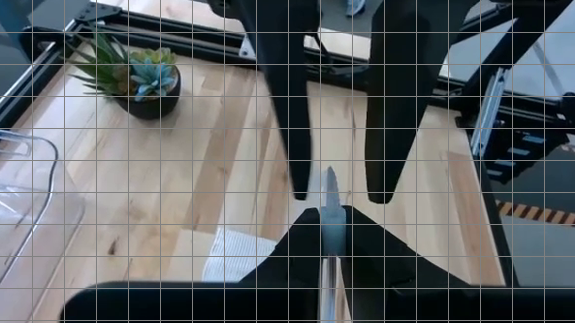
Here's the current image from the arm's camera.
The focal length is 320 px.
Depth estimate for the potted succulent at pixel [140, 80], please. Its depth is about 422 mm.
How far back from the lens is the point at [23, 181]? 418 mm or so.
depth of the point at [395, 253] Maybe 70 mm.
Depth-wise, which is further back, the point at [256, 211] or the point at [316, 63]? The point at [316, 63], it's more distant.
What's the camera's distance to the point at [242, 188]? 456 mm, roughly.
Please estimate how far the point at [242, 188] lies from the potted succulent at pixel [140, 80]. It comes to 197 mm.
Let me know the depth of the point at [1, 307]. Approximately 337 mm.
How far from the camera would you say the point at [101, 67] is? The depth is 416 mm.
